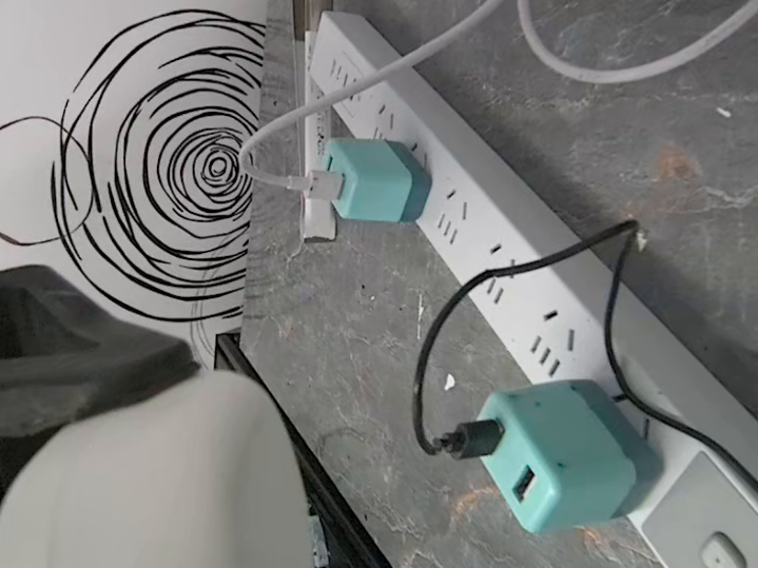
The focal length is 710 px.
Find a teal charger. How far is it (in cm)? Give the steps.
Location: (565, 463)
Edges: (507, 503), (611, 399)
Apparent span = sqrt((611 - 507)^2 + (503 - 399)^2) = 147 px
Real span: about 5.4 cm
Depth = focal length * real span / apparent span = 710 * 5.4 / 147 = 26.1 cm
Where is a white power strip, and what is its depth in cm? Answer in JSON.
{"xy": [739, 560], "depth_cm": 21.9}
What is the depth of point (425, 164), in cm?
39.6
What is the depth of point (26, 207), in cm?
71.5
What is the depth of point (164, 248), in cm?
77.6
